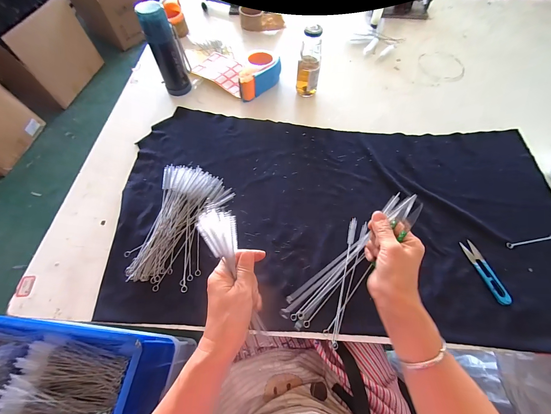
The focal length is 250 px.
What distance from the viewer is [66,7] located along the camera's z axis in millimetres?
1509

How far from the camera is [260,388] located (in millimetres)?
425

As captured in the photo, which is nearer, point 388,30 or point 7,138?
point 388,30

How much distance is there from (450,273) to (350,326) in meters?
0.210

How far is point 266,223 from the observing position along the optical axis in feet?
1.685

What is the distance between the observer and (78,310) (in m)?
0.441

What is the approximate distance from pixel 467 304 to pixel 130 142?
31.05 inches

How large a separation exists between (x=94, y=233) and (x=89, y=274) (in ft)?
0.274

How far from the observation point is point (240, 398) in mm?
413

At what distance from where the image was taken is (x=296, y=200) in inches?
21.70

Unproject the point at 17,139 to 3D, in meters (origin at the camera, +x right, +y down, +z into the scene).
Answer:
(-1.483, -0.386, 1.431)

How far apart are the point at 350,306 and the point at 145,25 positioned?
75.5cm

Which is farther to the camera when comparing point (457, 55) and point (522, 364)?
point (457, 55)

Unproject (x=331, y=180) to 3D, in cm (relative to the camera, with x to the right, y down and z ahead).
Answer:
(12.6, -6.0, 56.6)

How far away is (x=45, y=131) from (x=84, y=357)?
1617 mm

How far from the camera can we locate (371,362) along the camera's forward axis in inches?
18.10

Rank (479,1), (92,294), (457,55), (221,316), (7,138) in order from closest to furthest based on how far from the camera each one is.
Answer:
(221,316) → (92,294) → (457,55) → (479,1) → (7,138)

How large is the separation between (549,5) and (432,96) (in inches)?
34.55

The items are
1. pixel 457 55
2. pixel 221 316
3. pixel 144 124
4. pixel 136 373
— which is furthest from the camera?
pixel 457 55

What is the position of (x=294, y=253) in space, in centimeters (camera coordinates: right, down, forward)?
(3.7, 9.1, 48.8)

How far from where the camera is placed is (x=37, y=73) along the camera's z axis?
1463 millimetres

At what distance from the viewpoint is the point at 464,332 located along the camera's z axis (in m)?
0.422
